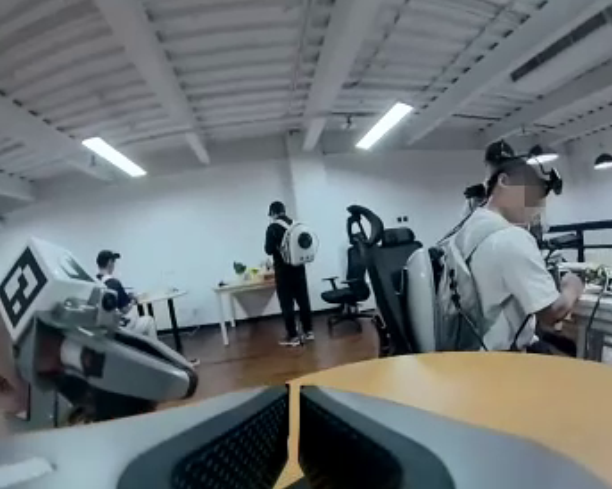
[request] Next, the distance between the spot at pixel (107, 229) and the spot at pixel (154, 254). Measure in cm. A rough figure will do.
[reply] About 97 centimetres apart.
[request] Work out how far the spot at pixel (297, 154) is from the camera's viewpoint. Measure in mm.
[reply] That's 4127 millimetres.
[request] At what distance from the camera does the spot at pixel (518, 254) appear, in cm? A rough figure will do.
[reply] Estimated at 71 centimetres.
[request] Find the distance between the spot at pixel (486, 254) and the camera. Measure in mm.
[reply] It's about 785 millimetres away.
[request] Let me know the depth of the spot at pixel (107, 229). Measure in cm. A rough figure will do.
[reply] 386 centimetres, roughly.
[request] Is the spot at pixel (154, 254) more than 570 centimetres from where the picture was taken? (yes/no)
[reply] No
